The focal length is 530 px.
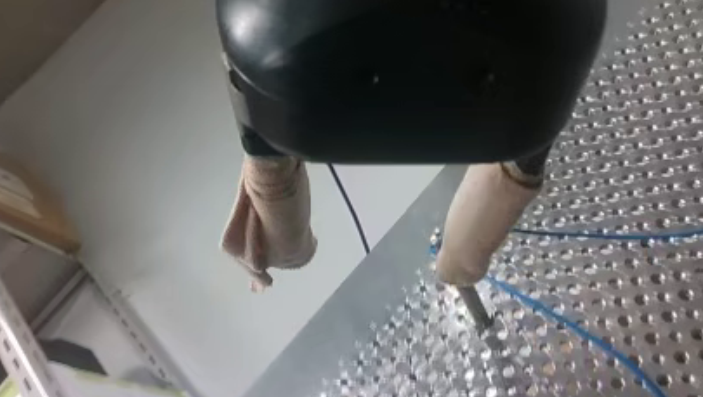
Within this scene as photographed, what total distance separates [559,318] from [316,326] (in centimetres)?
19.3

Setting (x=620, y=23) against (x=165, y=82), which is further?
(x=165, y=82)

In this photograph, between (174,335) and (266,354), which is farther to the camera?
(174,335)

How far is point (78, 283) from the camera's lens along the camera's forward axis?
1.465m

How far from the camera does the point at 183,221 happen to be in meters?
1.453

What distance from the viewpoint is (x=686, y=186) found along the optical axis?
0.399 metres

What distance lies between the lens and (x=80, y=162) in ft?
5.617

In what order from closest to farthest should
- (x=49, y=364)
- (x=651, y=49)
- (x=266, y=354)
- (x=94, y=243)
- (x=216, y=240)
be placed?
(x=651, y=49) < (x=49, y=364) < (x=266, y=354) < (x=216, y=240) < (x=94, y=243)

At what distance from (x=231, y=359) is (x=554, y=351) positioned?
38.76 inches

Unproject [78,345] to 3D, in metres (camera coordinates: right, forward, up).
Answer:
(-0.635, 1.224, -0.344)

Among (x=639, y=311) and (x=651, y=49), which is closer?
(x=639, y=311)

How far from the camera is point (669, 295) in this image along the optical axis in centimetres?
36.7

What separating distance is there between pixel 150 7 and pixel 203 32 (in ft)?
1.132

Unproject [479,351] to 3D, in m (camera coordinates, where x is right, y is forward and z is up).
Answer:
(0.096, 0.391, -0.114)

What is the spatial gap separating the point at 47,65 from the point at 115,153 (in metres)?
0.706

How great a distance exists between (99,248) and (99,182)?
0.244 meters

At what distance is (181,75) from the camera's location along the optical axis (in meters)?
1.751

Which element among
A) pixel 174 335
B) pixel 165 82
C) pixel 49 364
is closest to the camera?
pixel 49 364

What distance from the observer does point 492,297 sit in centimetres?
40.8

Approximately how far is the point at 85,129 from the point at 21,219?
0.549m

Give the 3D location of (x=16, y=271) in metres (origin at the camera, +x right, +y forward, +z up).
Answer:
(-0.852, 1.340, -0.186)

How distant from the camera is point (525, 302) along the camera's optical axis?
0.388 meters

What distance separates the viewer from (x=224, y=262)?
53.12 inches
